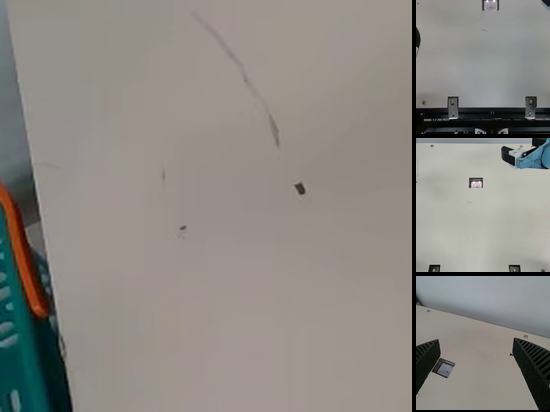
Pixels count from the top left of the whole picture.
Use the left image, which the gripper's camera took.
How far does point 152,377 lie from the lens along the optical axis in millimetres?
333

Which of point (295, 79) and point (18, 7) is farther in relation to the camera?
point (18, 7)

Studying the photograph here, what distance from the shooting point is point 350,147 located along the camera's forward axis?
344 mm

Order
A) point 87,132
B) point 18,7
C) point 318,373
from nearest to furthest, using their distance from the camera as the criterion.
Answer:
point 318,373, point 87,132, point 18,7

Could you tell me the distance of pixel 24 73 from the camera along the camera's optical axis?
1.456 ft

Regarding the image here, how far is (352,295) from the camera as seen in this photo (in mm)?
314

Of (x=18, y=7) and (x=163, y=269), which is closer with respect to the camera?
(x=163, y=269)

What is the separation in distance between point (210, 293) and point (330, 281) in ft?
0.18

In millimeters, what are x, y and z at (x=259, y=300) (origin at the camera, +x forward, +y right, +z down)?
(329, 24, 41)

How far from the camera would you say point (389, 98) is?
1.137ft

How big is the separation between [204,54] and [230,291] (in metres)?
0.13

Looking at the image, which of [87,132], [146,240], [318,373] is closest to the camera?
[318,373]

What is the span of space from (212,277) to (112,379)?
6.3 cm

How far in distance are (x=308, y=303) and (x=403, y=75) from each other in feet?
0.38

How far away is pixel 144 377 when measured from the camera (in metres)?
0.33

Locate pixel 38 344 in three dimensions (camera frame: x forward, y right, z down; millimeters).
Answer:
(390, -83, 70)

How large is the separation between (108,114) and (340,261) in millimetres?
154

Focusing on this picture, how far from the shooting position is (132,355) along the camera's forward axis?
1.120 ft

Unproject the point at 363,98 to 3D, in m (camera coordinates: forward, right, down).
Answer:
(0.352, 0.074, -0.049)

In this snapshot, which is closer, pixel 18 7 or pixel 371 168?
pixel 371 168

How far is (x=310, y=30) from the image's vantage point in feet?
1.25

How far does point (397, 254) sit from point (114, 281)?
5.17 inches

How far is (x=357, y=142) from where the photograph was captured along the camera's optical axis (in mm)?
343
